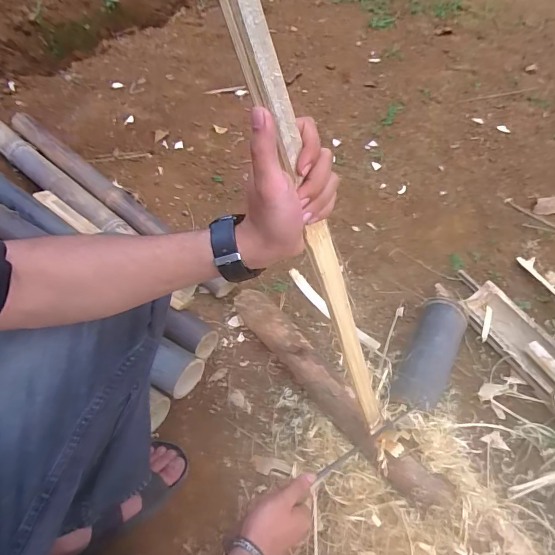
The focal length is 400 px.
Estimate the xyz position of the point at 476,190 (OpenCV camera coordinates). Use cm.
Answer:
(53.5, -23.3, 107.7)

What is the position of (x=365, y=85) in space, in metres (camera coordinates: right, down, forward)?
(0.312, -0.682, 1.422)

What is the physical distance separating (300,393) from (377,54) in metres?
1.351

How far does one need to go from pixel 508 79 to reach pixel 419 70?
0.303m

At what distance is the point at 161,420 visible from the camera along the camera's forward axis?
2.338ft

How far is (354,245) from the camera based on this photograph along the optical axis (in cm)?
98.3

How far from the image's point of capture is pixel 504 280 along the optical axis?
91.3cm

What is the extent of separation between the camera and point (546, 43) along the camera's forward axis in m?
1.498

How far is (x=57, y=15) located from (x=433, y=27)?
67.82 inches

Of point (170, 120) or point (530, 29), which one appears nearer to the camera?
point (170, 120)

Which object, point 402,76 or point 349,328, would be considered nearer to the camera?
point 349,328

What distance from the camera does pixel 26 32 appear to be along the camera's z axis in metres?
1.826

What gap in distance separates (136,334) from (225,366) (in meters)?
0.381

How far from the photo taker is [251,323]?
80.5 cm

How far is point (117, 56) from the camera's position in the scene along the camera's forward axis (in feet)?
5.296

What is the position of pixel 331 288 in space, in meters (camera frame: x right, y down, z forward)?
(0.055, 0.011, 0.411)

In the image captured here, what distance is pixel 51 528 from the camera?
1.381ft

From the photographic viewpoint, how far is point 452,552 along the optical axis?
1.875 ft

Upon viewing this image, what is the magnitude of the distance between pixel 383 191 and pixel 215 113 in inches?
24.66

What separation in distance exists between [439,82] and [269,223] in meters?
1.357

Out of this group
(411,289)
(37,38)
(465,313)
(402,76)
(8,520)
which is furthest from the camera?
(37,38)

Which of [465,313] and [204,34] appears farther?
[204,34]

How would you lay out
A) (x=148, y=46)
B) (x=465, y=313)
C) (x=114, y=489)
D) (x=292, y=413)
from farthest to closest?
(x=148, y=46) → (x=465, y=313) → (x=292, y=413) → (x=114, y=489)
